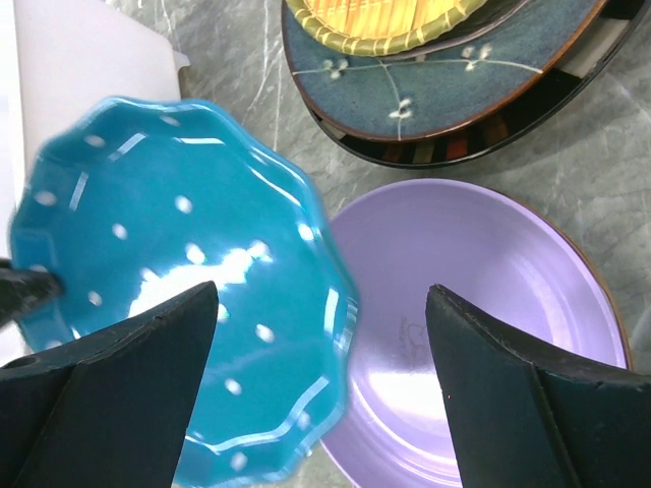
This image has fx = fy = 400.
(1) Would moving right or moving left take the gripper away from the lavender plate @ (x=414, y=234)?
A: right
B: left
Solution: B
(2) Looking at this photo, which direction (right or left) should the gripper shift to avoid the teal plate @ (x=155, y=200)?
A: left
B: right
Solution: B
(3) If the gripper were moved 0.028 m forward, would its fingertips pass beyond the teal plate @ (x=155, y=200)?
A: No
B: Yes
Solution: A
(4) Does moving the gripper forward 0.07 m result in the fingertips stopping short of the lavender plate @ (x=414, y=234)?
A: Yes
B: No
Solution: A
